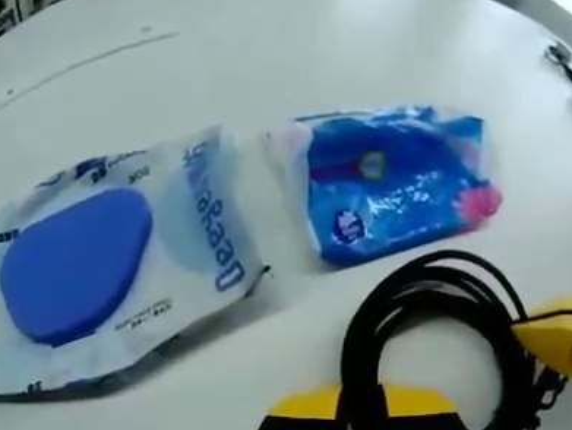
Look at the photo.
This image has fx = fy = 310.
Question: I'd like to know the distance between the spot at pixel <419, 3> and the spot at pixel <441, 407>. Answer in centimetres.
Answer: I get 63.5 centimetres.

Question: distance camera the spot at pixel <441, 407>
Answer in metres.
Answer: Roughly 0.072 metres.

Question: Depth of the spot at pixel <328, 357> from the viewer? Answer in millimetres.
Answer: 126 millimetres.

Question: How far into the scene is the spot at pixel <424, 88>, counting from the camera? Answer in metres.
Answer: Maybe 0.256 metres.

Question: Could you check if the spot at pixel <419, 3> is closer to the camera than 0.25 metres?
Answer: no

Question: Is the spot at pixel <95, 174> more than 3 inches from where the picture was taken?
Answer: yes

